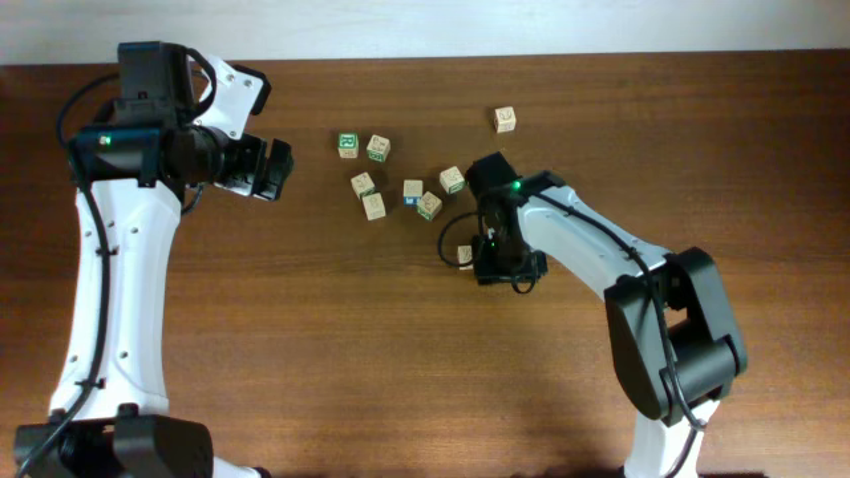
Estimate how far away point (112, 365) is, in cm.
41.1
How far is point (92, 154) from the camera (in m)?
0.472
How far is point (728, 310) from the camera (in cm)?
50.3
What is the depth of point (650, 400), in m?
0.509
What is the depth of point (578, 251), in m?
0.577
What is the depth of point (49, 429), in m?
0.394
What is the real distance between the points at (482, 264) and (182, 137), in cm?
44.9
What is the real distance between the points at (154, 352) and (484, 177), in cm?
44.3
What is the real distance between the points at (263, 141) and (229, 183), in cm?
6.0
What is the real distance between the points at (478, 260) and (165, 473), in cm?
51.1
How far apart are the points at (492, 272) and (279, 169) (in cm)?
32.5
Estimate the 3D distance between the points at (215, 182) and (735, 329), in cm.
52.8
